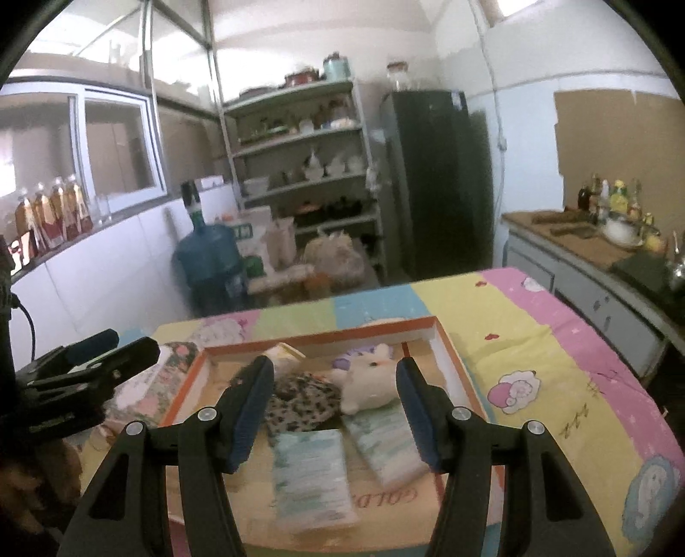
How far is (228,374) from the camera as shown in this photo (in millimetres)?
303

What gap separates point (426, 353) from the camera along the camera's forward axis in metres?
0.28

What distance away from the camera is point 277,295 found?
1028mm

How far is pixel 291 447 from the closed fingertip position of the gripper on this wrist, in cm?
8.8

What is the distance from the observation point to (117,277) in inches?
23.44

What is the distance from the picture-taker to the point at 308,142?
72.99 inches

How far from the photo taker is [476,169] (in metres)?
1.58

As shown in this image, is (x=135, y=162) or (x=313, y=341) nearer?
(x=313, y=341)

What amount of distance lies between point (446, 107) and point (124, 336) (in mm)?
2014

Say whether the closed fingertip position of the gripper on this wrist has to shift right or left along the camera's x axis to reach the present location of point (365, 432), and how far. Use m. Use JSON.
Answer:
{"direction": "right", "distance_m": 0.021}

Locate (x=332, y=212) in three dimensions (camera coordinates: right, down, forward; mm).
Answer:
(-29, -611, 1944)

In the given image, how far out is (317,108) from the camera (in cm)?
177.8

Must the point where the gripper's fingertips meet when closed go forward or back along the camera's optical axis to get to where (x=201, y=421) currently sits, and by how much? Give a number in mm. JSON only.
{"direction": "back", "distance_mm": 62}

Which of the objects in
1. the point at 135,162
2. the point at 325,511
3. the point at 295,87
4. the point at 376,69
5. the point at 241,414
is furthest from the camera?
the point at 376,69

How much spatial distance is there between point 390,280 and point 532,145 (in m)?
1.54

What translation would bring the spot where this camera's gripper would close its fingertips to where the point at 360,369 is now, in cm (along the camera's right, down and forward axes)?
(1.8, 2.5, 7.8)

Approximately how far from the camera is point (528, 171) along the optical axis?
1.21 metres

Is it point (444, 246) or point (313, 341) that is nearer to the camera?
point (313, 341)

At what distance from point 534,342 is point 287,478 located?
0.29 meters

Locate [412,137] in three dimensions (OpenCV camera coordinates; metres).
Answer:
(0.502, -1.023, 1.471)

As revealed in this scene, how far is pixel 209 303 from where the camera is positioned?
102.5 cm

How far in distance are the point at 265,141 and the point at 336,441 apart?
194.8cm

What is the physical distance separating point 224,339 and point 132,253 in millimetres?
620

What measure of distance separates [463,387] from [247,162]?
2.22 meters

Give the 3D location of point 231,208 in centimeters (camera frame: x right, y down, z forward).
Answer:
(-73.1, -58.9, 166.5)

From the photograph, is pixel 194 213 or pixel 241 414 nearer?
pixel 241 414

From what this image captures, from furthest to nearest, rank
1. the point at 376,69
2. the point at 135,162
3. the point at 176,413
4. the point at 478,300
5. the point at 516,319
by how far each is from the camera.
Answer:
1. the point at 376,69
2. the point at 135,162
3. the point at 478,300
4. the point at 516,319
5. the point at 176,413
